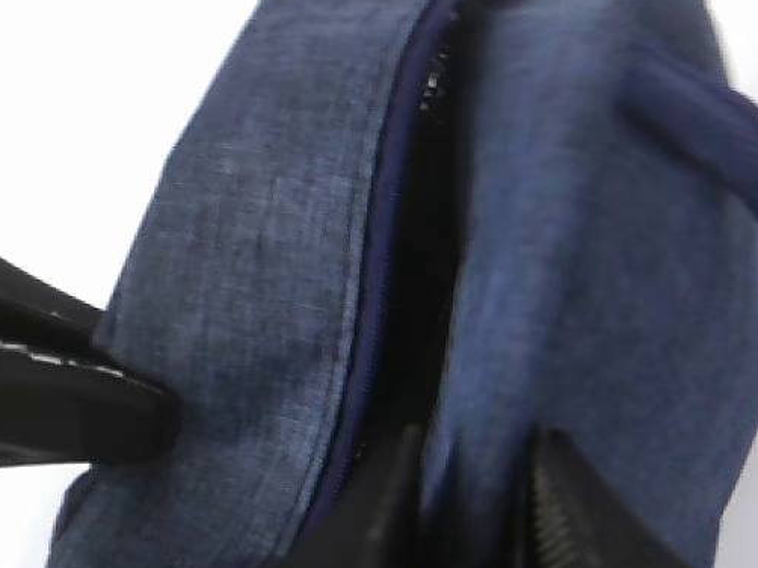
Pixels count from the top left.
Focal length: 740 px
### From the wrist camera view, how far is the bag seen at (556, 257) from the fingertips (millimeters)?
39 millimeters

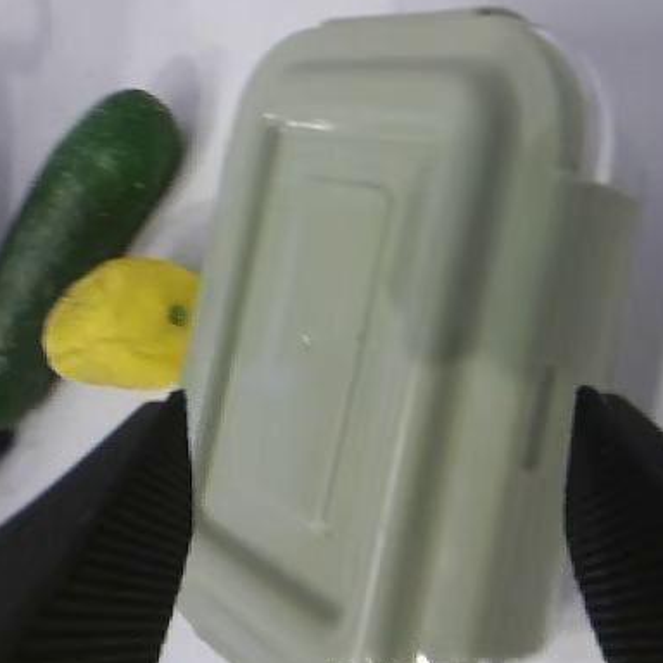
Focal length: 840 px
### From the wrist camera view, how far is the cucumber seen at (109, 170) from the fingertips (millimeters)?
226 millimeters

